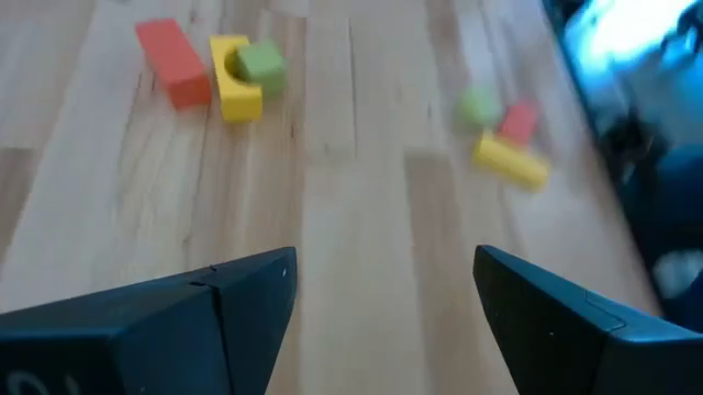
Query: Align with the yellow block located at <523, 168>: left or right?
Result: Right.
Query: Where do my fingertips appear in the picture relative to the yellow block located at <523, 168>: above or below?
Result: Below.
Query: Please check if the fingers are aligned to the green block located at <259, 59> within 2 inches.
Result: No.
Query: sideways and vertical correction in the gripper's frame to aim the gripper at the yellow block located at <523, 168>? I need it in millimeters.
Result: Right: 146 millimeters and down: 29 millimeters.
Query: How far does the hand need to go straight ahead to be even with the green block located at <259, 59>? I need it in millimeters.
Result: ~205 millimeters.
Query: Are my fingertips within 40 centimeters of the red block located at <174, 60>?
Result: Yes.
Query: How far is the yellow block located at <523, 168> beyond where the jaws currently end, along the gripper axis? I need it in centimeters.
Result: ~22.6 centimeters.
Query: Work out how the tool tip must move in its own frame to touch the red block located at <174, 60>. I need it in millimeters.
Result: Left: 144 millimeters, up: 64 millimeters and forward: 183 millimeters.
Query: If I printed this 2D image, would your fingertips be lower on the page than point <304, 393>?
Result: No.
